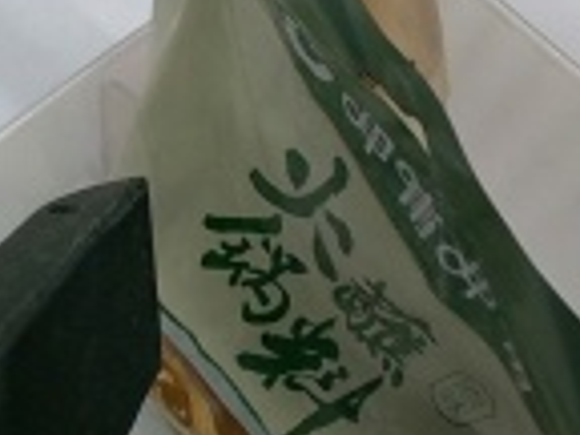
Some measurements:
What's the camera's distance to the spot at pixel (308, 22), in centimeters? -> 11.6cm
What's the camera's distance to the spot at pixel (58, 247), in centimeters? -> 8.4cm
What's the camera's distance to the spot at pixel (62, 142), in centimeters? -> 21.9cm
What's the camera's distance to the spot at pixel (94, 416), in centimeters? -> 8.7cm
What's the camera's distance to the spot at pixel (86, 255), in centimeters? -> 8.5cm
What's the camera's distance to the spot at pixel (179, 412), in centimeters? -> 18.9cm
